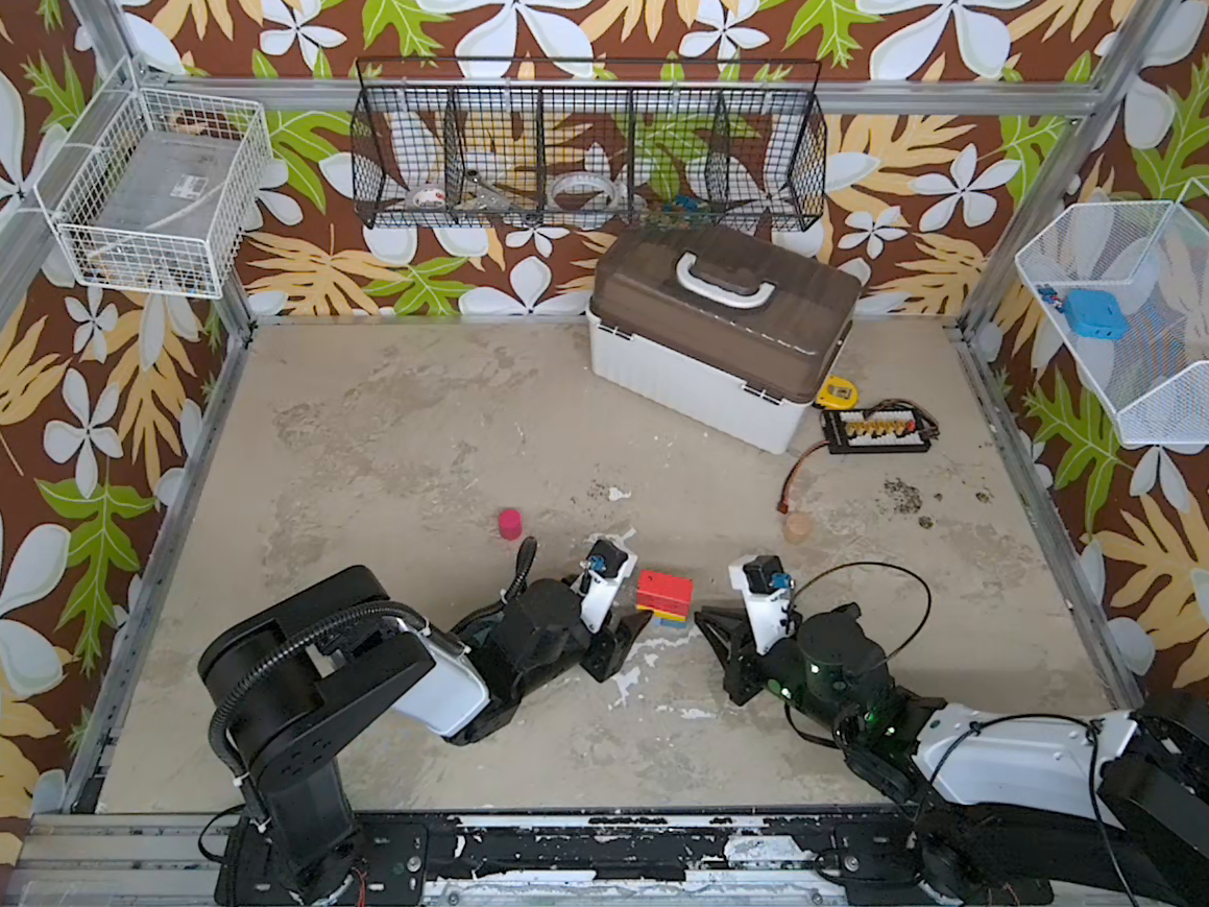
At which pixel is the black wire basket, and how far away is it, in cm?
(455, 142), 98.5 cm
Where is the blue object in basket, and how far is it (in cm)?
(1095, 313), 87.2 cm
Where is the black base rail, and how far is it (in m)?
(872, 858), 0.760 m
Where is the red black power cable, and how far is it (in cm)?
(781, 506), 101.2 cm
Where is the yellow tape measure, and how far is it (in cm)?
(838, 392), 111.2 cm
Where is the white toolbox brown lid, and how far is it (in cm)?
(729, 332), 96.4 cm
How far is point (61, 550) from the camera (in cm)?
83.4
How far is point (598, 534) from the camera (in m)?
0.988
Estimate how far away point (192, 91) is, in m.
0.929
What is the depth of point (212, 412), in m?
1.174
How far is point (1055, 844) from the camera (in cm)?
55.6
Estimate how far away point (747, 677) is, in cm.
76.6
